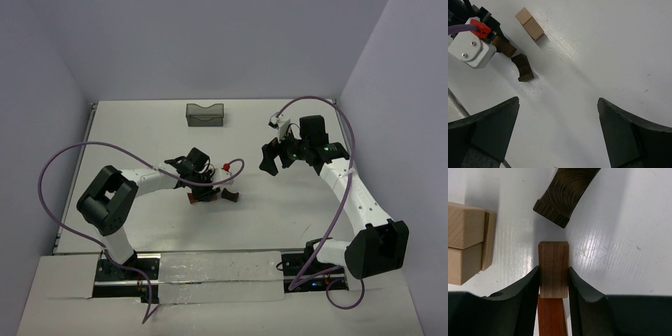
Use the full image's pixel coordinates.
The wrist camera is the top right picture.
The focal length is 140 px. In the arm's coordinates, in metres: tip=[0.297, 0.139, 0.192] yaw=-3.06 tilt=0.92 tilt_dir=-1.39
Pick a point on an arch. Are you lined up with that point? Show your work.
Arch: pixel (522, 67)
Spot straight below the gripper: (571, 93)
Error right in the picture ≈ -0.115 m
Error up in the picture ≈ 0.063 m
Picture right, in the arm's axes = (cos(yaw), sin(yaw)) = (cos(-3.06), sin(-3.06)) = (-0.997, -0.082)
Picture up, in the arm's axes = (-sin(yaw), cos(yaw)) = (0.082, -0.997)
Move = error right × picture right + error up × picture up = -0.115 × (-0.997, -0.082) + 0.063 × (0.082, -0.997) = (0.120, -0.053) m
Target = tip + move = (0.297, 0.139) + (0.120, -0.053) = (0.417, 0.086) m
Distance to move = √(0.120² + (-0.053)²) = 0.131 m
Lined up (within 0.02 m)? 0.131 ≥ 0.02, so no
